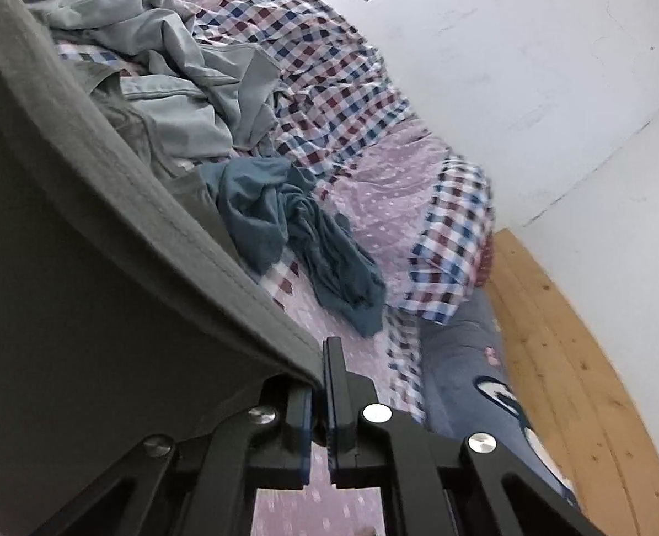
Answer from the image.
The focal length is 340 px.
Point x=405, y=179 appears at a camera distance of 795 millimeters.
Between point x=302, y=182 and point x=426, y=314, the greater distance from the camera belongs to point x=426, y=314.
Along the camera's viewing axis, point x=344, y=239 is 492 millimeters out.
From where the picture was taken, point x=433, y=263 is about 667 millimeters away.
In this image, the depth of point x=426, y=265 is roughly 672 millimeters.
Point x=140, y=1 sits 350 millimeters from the camera.
